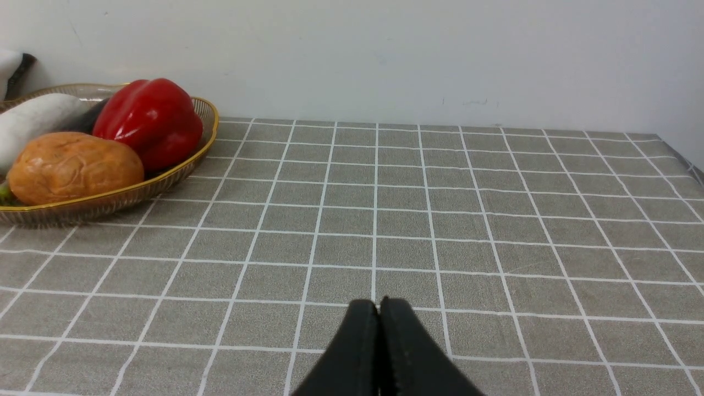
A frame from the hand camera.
Identify whichever of the surface at (x=32, y=169) and the surface at (x=601, y=66) lies farther from the camera.
Answer:
The surface at (x=601, y=66).
Give me the range from the camera to the surface at (x=421, y=230). Roughly is fine.
Answer:
43 centimeters.
I need to know which of the surface at (x=53, y=171) and the surface at (x=67, y=109) is farther from the camera.
Answer:
The surface at (x=67, y=109).
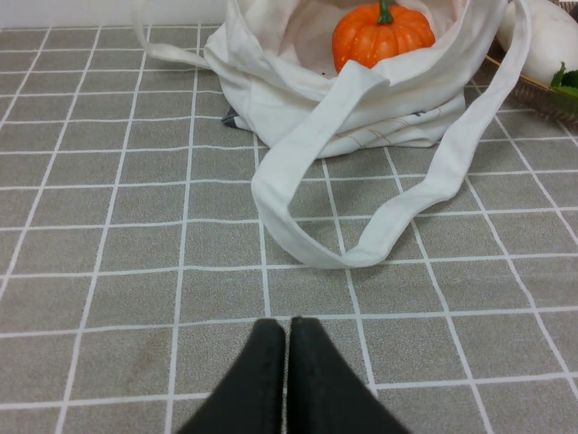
Identify whichever of the surface at (x=334, y=191) and the surface at (x=146, y=302) lies farther from the camera.
Answer:
The surface at (x=334, y=191).
Give me the range from the camera to the surface at (x=44, y=323). Roughly is fine.
Answer:
27 centimeters.
I need to know which of the surface at (x=510, y=264) and the surface at (x=198, y=388) is farther from the camera.
Answer:
The surface at (x=510, y=264).
